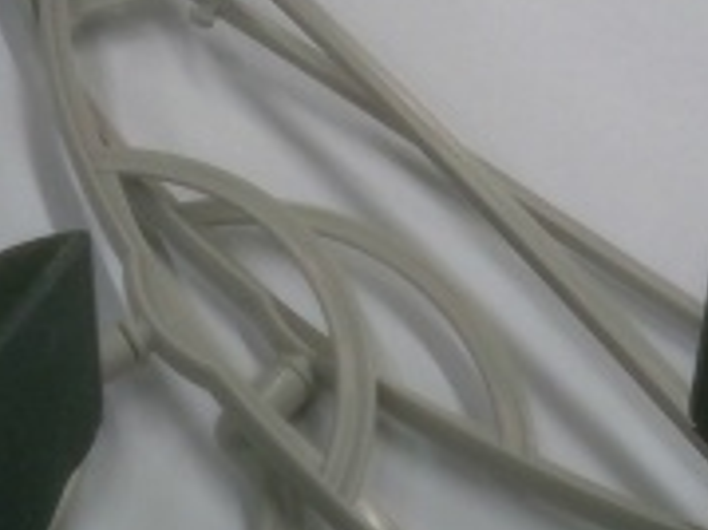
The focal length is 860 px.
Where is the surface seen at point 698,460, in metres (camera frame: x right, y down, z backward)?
(0.093, 0.053, -0.239)

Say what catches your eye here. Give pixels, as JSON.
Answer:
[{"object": "hangers", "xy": [314, 326]}]

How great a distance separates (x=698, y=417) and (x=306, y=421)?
12.9cm

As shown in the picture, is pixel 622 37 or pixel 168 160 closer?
pixel 168 160

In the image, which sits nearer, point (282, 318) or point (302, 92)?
point (282, 318)

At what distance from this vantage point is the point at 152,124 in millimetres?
280

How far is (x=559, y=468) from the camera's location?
0.221 metres

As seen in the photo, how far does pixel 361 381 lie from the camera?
221 mm

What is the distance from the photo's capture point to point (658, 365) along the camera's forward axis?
246 millimetres

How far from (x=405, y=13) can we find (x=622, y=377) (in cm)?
18.1

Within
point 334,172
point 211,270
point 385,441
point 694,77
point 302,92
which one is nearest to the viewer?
point 385,441

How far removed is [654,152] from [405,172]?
0.341 ft

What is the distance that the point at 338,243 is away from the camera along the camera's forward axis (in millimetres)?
262

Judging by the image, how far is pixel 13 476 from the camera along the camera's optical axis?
7.5 cm

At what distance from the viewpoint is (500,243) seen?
0.279 metres

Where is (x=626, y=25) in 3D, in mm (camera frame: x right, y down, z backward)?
(123, -108, -387)

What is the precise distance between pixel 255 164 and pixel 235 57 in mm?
57

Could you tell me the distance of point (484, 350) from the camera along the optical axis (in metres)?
0.240
